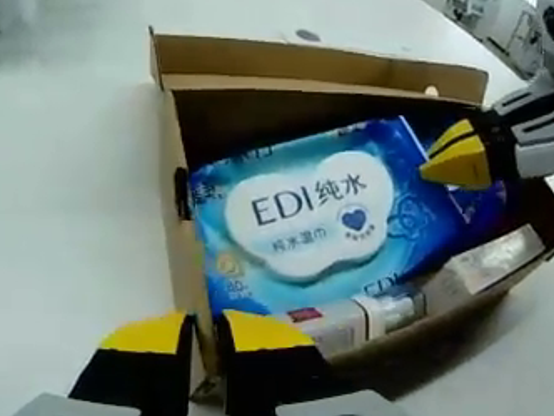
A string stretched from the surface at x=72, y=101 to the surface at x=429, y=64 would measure 38.8 cm.
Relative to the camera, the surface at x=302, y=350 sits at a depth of 9.5 cm.
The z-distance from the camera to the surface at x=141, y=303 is 19.7 cm.
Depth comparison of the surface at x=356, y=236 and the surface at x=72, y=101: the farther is the surface at x=72, y=101.
